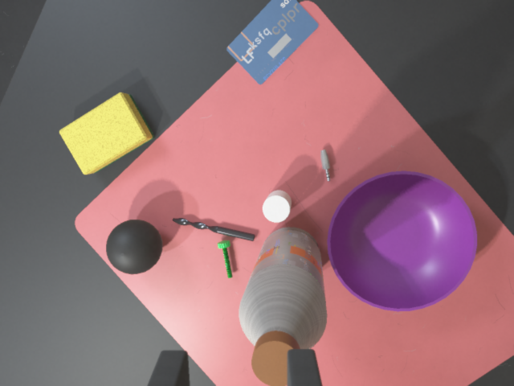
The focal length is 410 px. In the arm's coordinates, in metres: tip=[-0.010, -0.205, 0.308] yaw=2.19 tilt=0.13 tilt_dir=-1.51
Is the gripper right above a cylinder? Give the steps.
Cylinder: pixel (277, 206)
Where the gripper would land: (282, 218)
Gap right in the image ≈ -0.005 m
Gap up in the image ≈ 0.012 m
Image right, in the arm's axes = (cos(yaw), sin(yaw)) = (cos(2.19), sin(2.19)) = (-0.580, 0.814)
Image up, in the arm's axes = (-sin(yaw), cos(yaw)) = (-0.814, -0.580)
Move = gap right × image right + gap up × image up = -0.005 × (-0.580, 0.814) + 0.012 × (-0.814, -0.580) = (-0.007, -0.011) m
New position = tip + move = (-0.010, -0.205) + (-0.007, -0.011) = (-0.017, -0.216) m
Length of the move = √((-0.007)² + (-0.011)²) = 0.013 m
Lined up (within 0.02 m)? 0.013 < 0.02, so yes
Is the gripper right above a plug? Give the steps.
Plug: pixel (325, 162)
Where the gripper would land: (282, 218)
Gap right in the image ≈ 0.045 m
Gap up in the image ≈ 0.054 m
Image right, in the arm's axes = (cos(yaw), sin(yaw)) = (cos(2.19), sin(2.19)) = (-0.580, 0.814)
Image up, in the arm's axes = (-sin(yaw), cos(yaw)) = (-0.814, -0.580)
Move = gap right × image right + gap up × image up = 0.045 × (-0.580, 0.814) + 0.054 × (-0.814, -0.580) = (-0.070, 0.005) m
New position = tip + move = (-0.010, -0.205) + (-0.070, 0.005) = (-0.080, -0.200) m
Length of the move = √((-0.070)² + 0.005²) = 0.070 m
Lined up (within 0.02 m)? 0.070 ≥ 0.02, so no
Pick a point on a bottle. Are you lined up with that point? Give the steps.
Bottle: pixel (283, 302)
Where the gripper would land: (282, 218)
Gap right in the image ≈ 0.009 m
Gap up in the image ≈ -0.030 m
Image right, in the arm's axes = (cos(yaw), sin(yaw)) = (cos(2.19), sin(2.19)) = (-0.580, 0.814)
Image up, in the arm's axes = (-sin(yaw), cos(yaw)) = (-0.814, -0.580)
Move = gap right × image right + gap up × image up = 0.009 × (-0.580, 0.814) + (-0.030) × (-0.814, -0.580) = (0.019, 0.025) m
New position = tip + move = (-0.010, -0.205) + (0.019, 0.025) = (0.009, -0.180) m
Length of the move = √(0.019² + 0.025²) = 0.031 m
Lined up (within 0.02 m)? 0.031 ≥ 0.02, so no
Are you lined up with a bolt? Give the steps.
Bolt: pixel (225, 250)
Where the gripper would land: (282, 218)
Gap right in the image ≈ -0.066 m
Gap up in the image ≈ -0.044 m
Image right, in the arm's axes = (cos(yaw), sin(yaw)) = (cos(2.19), sin(2.19)) = (-0.580, 0.814)
Image up, in the arm's axes = (-sin(yaw), cos(yaw)) = (-0.814, -0.580)
Move = gap right × image right + gap up × image up = -0.066 × (-0.580, 0.814) + (-0.044) × (-0.814, -0.580) = (0.074, -0.028) m
New position = tip + move = (-0.010, -0.205) + (0.074, -0.028) = (0.064, -0.233) m
Length of the move = √(0.074² + (-0.028)²) = 0.079 m
Lined up (within 0.02 m)? 0.079 ≥ 0.02, so no
